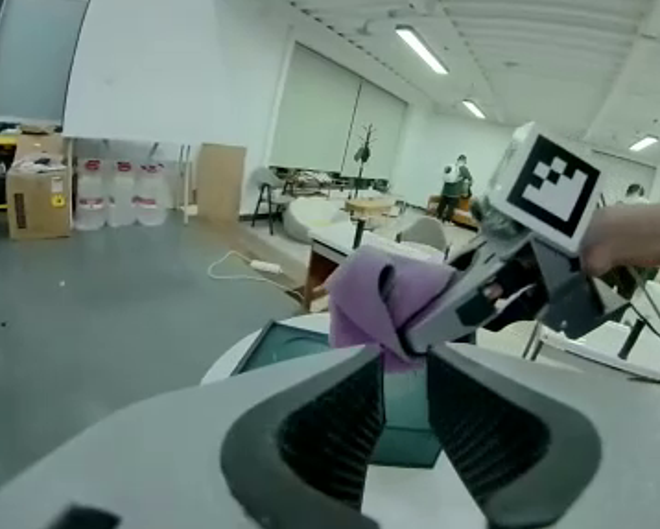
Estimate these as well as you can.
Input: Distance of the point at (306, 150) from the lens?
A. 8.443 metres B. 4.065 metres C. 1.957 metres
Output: B
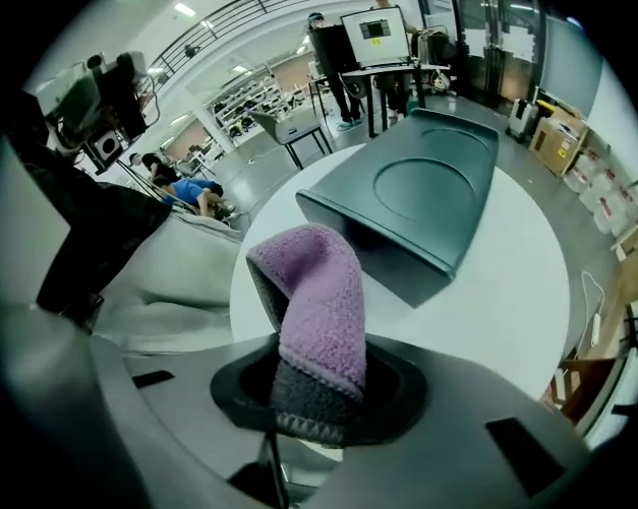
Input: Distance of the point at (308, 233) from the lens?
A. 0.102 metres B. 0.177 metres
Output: A
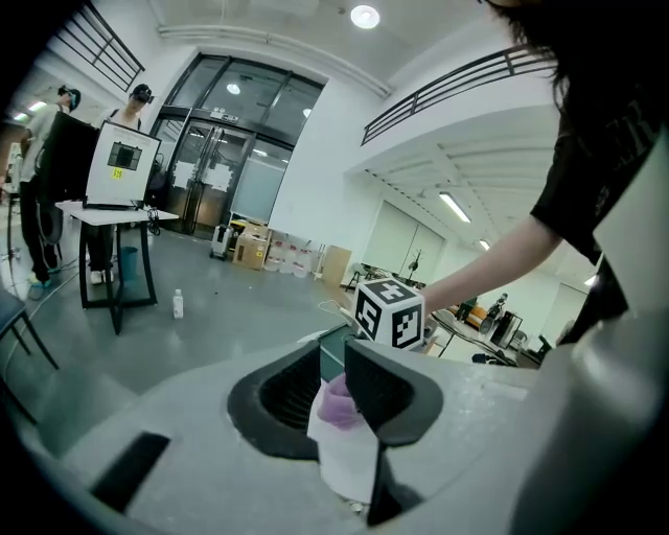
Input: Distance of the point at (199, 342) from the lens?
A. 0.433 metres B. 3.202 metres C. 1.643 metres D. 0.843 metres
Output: D
